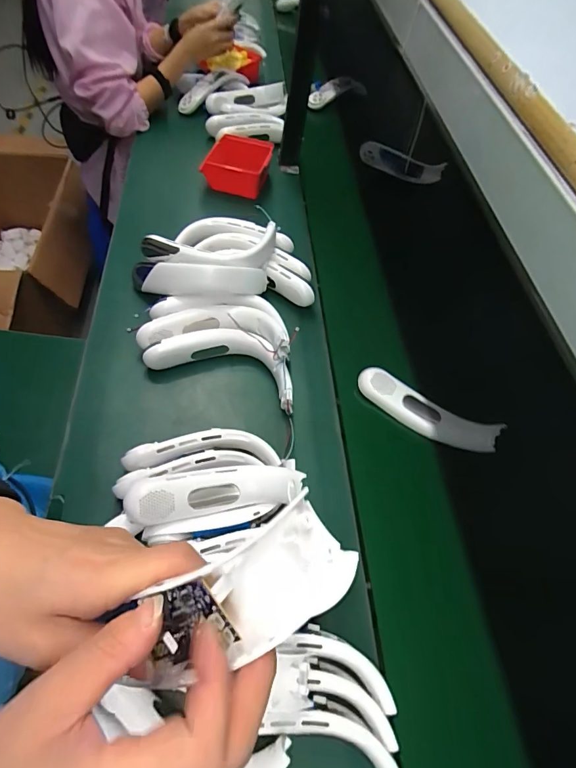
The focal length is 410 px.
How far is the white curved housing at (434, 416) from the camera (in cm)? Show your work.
Opposite edges: (357, 382), (496, 445)
Real span ≈ 22.0 cm
Span in pixels = √((496 - 357)² + (445 - 382)²) = 153 px
Depth = focal length · real span / span in pixels = 410 · 22.0 / 153 = 59.0 cm
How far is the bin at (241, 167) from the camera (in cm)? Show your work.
Opposite edges: (203, 160), (267, 176)
Real span ≈ 14.0 cm
Span in pixels = √((267 - 203)² + (176 - 160)²) = 66 px
Depth = focal length · real span / span in pixels = 410 · 14.0 / 66 = 87.0 cm
